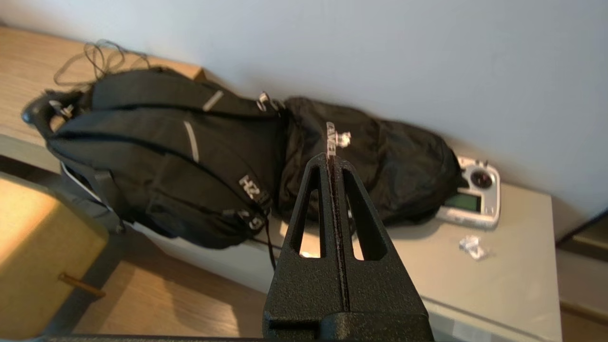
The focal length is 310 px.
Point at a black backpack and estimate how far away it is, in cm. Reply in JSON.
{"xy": [169, 146], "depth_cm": 51.5}
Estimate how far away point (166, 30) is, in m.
0.734
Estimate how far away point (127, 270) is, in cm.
117.1
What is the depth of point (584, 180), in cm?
65.5
